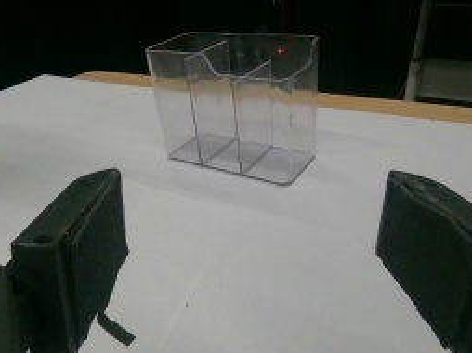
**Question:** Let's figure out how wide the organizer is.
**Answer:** 13.1 cm

